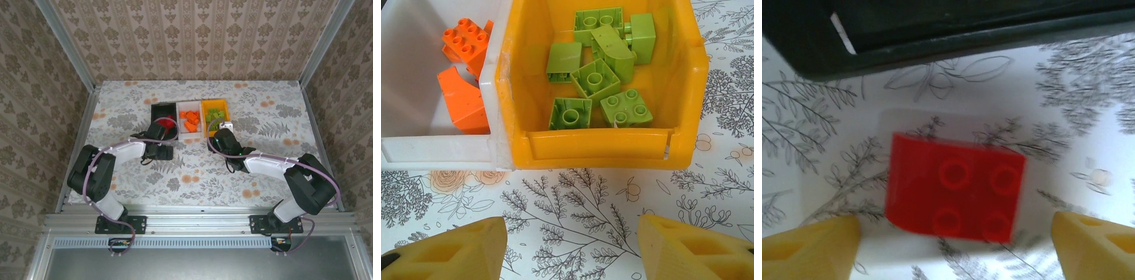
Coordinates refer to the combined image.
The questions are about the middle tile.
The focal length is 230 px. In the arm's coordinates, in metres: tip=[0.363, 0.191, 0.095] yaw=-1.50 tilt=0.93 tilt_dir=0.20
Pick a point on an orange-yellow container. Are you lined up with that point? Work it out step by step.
Orange-yellow container: pixel (599, 146)
Where the gripper would land if lowered vertically: (591, 240)
Offset right in the picture ≈ 0.013 m
Offset up in the picture ≈ 0.052 m
Picture right, in the arm's axes = (cos(yaw), sin(yaw)) = (cos(-1.50), sin(-1.50)) = (0.071, -0.997)
Picture up, in the arm's axes = (-sin(yaw), cos(yaw)) = (0.997, 0.071)
Move = offset right · picture right + offset up · picture up = 0.013 · (0.071, -0.997) + 0.052 · (0.997, 0.071) = (0.053, -0.009) m
Goal = tip + move = (0.363, 0.191) + (0.053, -0.009) = (0.416, 0.182) m
Length of the move = √(0.053² + (-0.009)²) = 0.054 m
Lined up (within 0.02 m)? 0.054 ≥ 0.02, so no
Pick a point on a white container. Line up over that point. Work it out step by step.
White container: pixel (434, 148)
Where the gripper would land if lowered vertically: (591, 240)
Offset right in the picture ≈ -0.109 m
Offset up in the picture ≈ 0.063 m
Picture right, in the arm's axes = (cos(yaw), sin(yaw)) = (cos(-1.50), sin(-1.50)) = (0.071, -0.997)
Picture up, in the arm's axes = (-sin(yaw), cos(yaw)) = (0.997, 0.071)
Move = offset right · picture right + offset up · picture up = -0.109 · (0.071, -0.997) + 0.063 · (0.997, 0.071) = (0.055, 0.113) m
Goal = tip + move = (0.363, 0.191) + (0.055, 0.113) = (0.418, 0.304) m
Length of the move = √(0.055² + 0.113²) = 0.126 m
Lined up before moving (within 0.02 m)? 0.126 ≥ 0.02, so no
